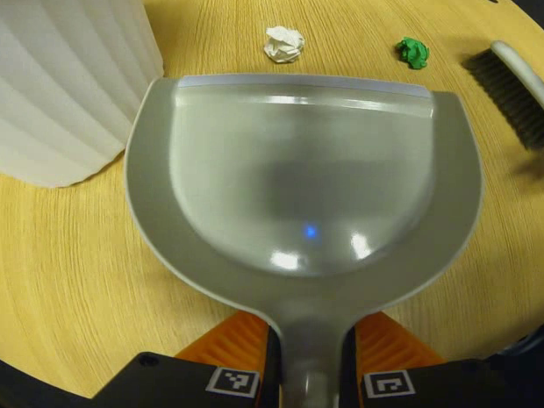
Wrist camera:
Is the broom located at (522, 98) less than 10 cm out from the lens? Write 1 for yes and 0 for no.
0
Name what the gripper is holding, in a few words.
A grey dustpan, by its handle
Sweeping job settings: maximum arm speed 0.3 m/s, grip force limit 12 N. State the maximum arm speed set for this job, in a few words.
0.3 m/s
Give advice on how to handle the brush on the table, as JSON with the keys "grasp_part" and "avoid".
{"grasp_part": "handle", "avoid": "bristles"}
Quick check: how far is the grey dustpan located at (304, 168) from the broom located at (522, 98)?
24.4 cm
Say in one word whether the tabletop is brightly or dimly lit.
Brightly
